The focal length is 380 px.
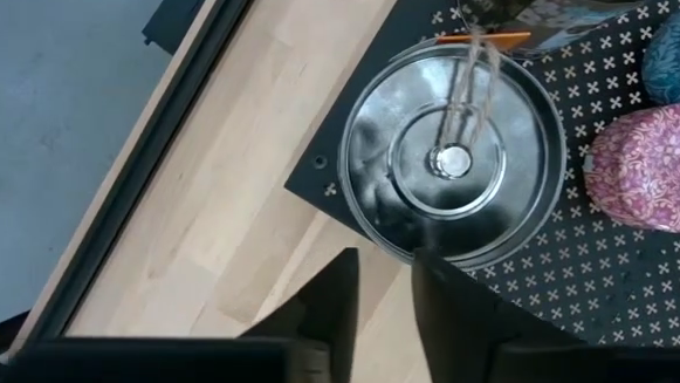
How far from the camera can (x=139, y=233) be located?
1.173ft

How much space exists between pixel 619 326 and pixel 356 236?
0.208 metres

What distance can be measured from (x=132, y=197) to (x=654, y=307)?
0.399 meters

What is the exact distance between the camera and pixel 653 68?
0.198 m

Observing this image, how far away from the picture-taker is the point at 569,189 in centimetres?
21.6

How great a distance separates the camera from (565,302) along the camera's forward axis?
0.220m

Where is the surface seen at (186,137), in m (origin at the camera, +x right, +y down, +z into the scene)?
(-0.141, -0.049, 0.352)

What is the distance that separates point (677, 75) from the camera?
0.184m

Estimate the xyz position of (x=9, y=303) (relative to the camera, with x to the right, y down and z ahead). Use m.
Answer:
(-1.081, 0.368, 1.246)

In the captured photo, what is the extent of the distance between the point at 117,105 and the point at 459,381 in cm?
137.4

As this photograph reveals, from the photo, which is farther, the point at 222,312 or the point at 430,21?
the point at 222,312

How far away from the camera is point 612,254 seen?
0.715ft

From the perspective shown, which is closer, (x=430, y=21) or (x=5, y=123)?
(x=430, y=21)

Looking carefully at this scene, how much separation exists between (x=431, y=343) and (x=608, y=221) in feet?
0.625

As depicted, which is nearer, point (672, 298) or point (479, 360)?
point (479, 360)

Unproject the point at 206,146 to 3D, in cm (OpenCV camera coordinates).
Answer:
(-12.3, -4.1, 35.2)

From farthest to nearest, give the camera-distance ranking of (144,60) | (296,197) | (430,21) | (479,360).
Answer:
1. (144,60)
2. (296,197)
3. (430,21)
4. (479,360)

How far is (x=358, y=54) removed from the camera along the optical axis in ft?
1.139

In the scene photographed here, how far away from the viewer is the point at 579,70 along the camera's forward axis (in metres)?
0.212

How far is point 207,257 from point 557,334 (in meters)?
0.341

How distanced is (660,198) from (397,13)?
0.533ft

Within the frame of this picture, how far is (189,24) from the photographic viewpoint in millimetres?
687

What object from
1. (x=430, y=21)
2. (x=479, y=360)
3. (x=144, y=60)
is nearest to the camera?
(x=479, y=360)
